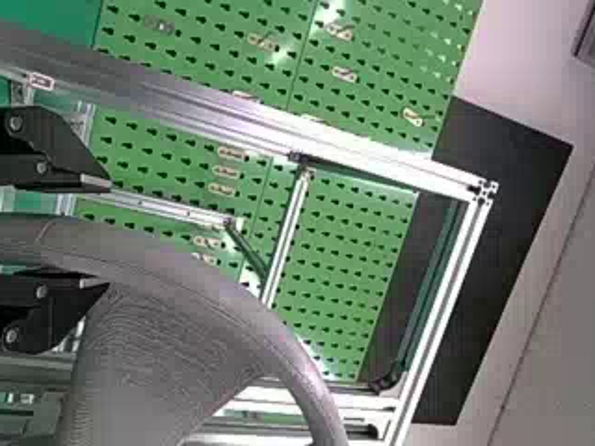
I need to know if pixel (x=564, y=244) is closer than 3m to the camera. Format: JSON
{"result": true}
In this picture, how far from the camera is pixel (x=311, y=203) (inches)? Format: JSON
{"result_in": 46.4}
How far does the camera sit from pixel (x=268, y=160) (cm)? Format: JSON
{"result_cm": 111.3}
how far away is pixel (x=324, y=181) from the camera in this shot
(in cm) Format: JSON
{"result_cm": 118.3}
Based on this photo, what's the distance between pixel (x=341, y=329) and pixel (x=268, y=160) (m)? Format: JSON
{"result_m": 0.588}
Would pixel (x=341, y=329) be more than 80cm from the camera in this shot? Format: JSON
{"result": true}
